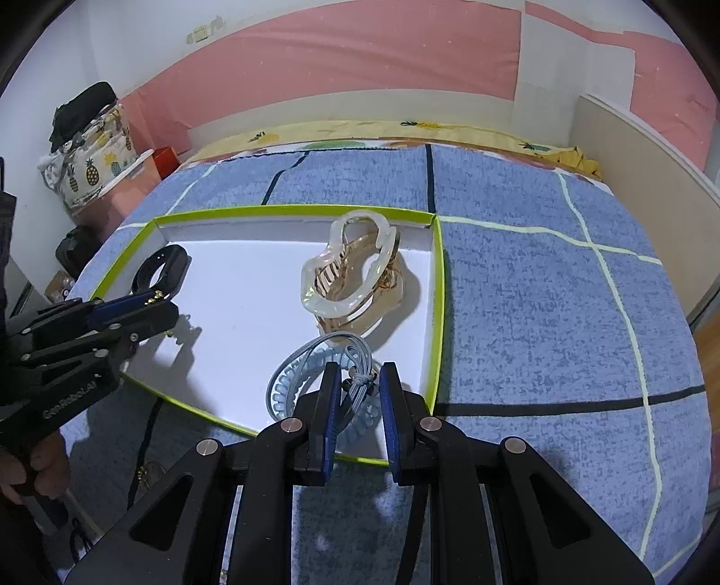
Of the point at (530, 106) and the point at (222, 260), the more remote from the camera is the point at (530, 106).
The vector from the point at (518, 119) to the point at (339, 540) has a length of 1395 millimetres.
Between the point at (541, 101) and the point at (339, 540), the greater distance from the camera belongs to the point at (541, 101).
